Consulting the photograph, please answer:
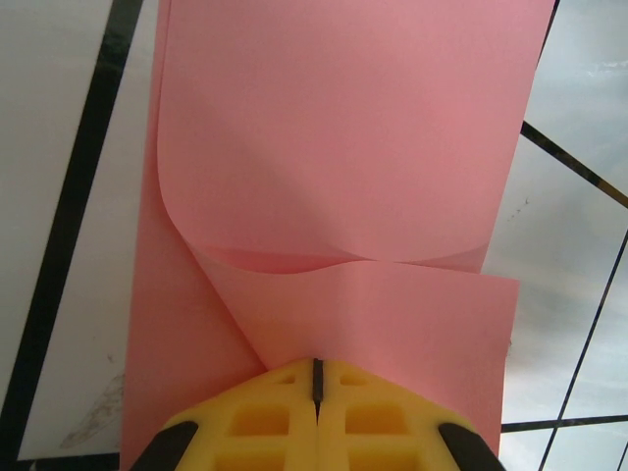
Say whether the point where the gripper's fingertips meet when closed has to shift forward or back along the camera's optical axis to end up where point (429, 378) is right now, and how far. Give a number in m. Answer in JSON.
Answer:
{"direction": "forward", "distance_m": 0.025}

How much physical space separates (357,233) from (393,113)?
0.029 metres

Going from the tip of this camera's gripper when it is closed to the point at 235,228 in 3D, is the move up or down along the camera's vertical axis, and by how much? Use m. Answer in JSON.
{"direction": "up", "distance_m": 0.036}

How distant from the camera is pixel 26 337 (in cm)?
6.3

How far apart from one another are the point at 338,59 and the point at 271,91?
0.017 meters

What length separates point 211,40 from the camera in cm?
6.7

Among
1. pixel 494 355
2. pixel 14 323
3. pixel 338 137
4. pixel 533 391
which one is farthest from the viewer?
pixel 533 391

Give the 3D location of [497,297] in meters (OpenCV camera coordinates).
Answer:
(0.061, 0.020, 0.127)

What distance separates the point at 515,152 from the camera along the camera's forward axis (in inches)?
4.53

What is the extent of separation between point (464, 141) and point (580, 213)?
72 mm

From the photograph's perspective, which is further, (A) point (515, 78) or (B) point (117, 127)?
(A) point (515, 78)

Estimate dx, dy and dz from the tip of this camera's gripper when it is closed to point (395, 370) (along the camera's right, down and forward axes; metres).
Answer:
(0.022, 0.004, 0.016)

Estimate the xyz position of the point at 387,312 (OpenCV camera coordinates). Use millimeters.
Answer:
(20, 20, 103)

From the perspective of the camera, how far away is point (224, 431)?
0.207 ft

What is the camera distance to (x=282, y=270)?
8.5cm

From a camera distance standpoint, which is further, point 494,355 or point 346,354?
point 494,355

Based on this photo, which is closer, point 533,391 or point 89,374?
point 89,374

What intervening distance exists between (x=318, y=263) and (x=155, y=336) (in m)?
0.037

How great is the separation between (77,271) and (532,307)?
142mm

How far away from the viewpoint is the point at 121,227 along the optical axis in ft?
0.217

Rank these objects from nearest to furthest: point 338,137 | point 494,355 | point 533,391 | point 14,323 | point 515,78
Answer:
point 14,323 < point 338,137 < point 515,78 < point 494,355 < point 533,391

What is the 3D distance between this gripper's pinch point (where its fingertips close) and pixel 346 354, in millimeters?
10

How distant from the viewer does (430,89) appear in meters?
0.094

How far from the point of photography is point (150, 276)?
2.77 inches

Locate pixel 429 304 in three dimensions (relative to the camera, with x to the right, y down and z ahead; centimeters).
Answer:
(3.3, 1.9, 11.1)

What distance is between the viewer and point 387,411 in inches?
2.81

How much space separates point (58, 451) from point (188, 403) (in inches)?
0.91
